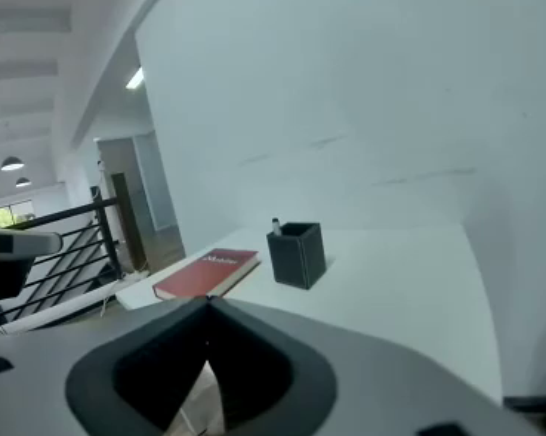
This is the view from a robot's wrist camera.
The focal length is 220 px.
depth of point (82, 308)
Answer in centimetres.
162.9 cm.
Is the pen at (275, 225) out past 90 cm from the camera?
No.
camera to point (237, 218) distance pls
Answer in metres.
1.010 m.
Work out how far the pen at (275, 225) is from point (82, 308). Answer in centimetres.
233.7 cm.
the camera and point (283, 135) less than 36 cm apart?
No.
